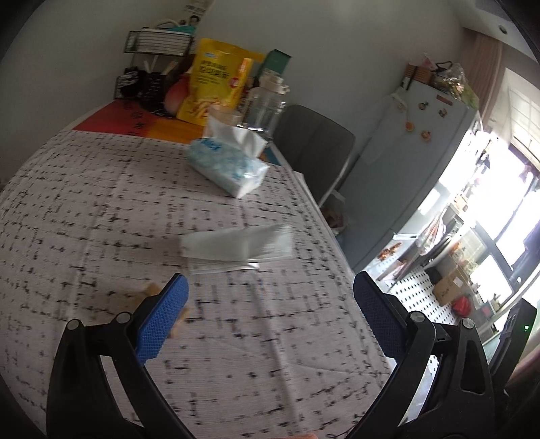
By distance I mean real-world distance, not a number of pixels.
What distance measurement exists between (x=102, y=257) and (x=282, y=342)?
23.4 centimetres

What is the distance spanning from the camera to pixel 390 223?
103.3 centimetres

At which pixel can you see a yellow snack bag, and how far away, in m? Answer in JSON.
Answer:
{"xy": [212, 84], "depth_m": 0.527}

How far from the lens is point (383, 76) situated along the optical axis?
87.2 cm

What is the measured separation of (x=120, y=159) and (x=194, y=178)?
164 millimetres

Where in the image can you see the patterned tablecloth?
(84,202)

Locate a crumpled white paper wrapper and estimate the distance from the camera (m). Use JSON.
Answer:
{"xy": [236, 248], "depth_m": 0.255}

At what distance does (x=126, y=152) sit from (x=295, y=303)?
425 millimetres

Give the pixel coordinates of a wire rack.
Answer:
(152,60)

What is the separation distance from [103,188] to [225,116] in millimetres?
332

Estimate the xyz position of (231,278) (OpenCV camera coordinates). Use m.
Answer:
(-0.048, 0.076, 0.249)

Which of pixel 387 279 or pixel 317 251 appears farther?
pixel 387 279

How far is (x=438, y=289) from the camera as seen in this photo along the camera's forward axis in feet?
6.03

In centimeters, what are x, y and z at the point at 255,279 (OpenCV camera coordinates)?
(-1.8, 8.1, 26.2)

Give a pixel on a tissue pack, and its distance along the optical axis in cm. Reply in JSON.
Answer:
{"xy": [229, 165], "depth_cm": 36.3}

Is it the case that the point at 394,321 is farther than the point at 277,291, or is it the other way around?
the point at 277,291

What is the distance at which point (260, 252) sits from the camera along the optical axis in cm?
23.4

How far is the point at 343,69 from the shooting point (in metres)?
0.83

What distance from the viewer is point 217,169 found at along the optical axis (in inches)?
14.31

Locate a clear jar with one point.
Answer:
(265,104)

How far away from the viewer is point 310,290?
284mm

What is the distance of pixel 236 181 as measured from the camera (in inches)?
14.10

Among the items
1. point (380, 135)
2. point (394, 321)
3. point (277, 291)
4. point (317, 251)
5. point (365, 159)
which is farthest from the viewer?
point (365, 159)
